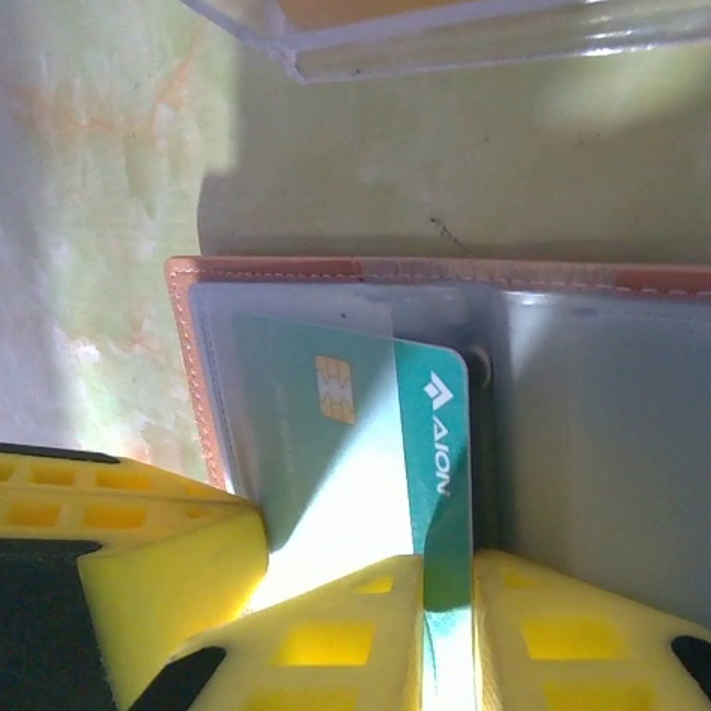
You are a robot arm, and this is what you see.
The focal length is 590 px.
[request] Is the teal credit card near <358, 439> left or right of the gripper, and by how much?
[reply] 1.5 cm to the left
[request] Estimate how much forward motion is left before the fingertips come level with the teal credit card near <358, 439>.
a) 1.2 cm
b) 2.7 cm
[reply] a) 1.2 cm
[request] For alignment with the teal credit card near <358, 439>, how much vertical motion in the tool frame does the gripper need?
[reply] 1.8 cm up
